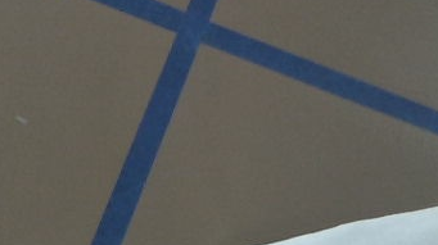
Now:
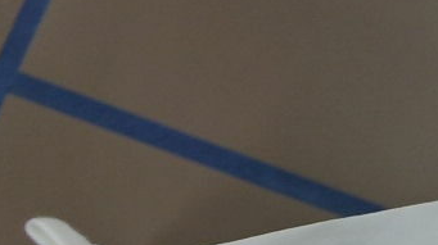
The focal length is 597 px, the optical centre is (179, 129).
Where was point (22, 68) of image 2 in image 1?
[213, 19]
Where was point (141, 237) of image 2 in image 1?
[343, 192]
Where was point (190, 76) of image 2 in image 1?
[380, 32]
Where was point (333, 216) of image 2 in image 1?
out of view
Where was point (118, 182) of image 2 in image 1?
[316, 135]
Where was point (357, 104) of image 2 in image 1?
out of view
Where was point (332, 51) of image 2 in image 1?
out of view
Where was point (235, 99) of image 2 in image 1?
[425, 56]
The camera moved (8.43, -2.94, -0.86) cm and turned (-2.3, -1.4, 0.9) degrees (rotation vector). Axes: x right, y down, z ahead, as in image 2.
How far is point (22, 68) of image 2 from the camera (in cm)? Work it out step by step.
In image 1: (213, 19)
Lens distortion: small
Corrected for the turn = (213, 19) rotated by (2.3, 1.4, -0.9) degrees = (226, -7)
Parallax in x = 226 - 22 = 204 px
Pixels from centre = 226 - 179 = 47 px
Depth = (focal length * move right - pixels from centre * move ahead) / parallax = (597 * 8.43 - 47 * (-0.86)) / 204 = (5032.71 - (-40.42)) / 204 = 5073.13 / 204 = 24.9 cm
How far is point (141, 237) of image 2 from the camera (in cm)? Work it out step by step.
In image 1: (343, 192)
Lens distortion: small
Corrected for the turn = (343, 192) rotated by (2.3, 1.4, -0.9) degrees = (359, 166)
Parallax in x = 359 - 141 = 218 px
Pixels from centre = 359 - 179 = 180 px
Depth = (focal length * move right - pixels from centre * move ahead) / parallax = (597 * 8.43 - 180 * (-0.86)) / 218 = (5032.71 - (-154.8)) / 218 = 5187.51 / 218 = 23.8 cm
